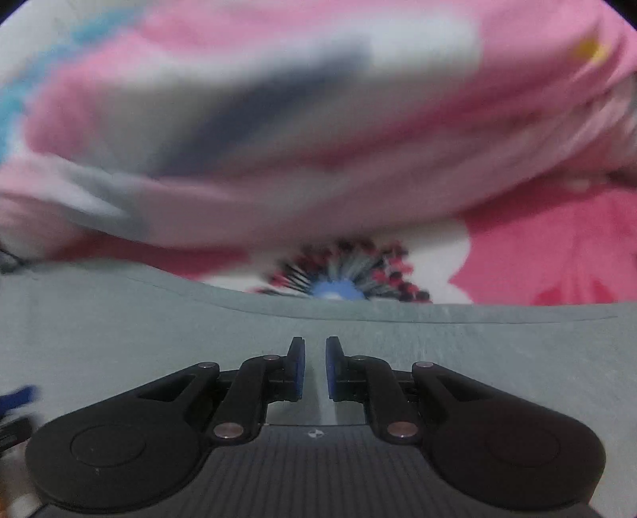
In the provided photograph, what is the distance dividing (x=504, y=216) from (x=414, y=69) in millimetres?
168

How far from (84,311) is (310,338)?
236 millimetres

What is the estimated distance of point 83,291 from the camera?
0.837 ft

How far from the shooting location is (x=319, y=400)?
145mm

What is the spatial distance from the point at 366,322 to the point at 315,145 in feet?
0.39

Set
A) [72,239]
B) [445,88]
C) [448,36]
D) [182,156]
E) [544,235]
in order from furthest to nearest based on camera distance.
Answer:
[72,239]
[544,235]
[182,156]
[445,88]
[448,36]

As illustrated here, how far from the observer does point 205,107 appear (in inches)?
5.78

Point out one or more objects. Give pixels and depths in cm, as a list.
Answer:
- pink floral bedsheet [557,255]: 19.7 cm

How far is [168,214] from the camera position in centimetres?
21.3

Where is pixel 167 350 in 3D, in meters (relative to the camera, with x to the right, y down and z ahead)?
(-0.107, 0.055, 0.194)

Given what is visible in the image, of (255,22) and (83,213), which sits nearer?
(255,22)

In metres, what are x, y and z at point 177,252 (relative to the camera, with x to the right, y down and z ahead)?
(-0.127, -0.020, 0.255)

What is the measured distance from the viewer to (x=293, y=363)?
4.04 inches

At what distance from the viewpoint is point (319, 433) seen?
0.191 ft

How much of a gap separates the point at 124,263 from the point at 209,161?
0.581 feet

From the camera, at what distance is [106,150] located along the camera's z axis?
177 millimetres

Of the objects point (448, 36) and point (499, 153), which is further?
point (499, 153)

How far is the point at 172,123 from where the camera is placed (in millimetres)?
156
